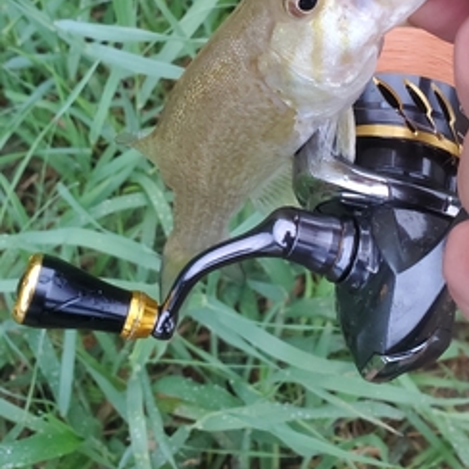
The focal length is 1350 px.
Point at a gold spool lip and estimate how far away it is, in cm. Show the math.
Position in the image: (410, 137)
Edge pixels: (356, 127), (460, 147)
Size in pixels = √((460 - 356)² + (147 - 127)²) = 106 px
Actual size ≈ 3.3 cm
Distance = focal length × actual size / size in pixels = 1350 × 3.3 / 106 = 42.0 cm
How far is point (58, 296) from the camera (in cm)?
37.0
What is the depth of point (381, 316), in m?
0.41
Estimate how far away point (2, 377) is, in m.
0.56
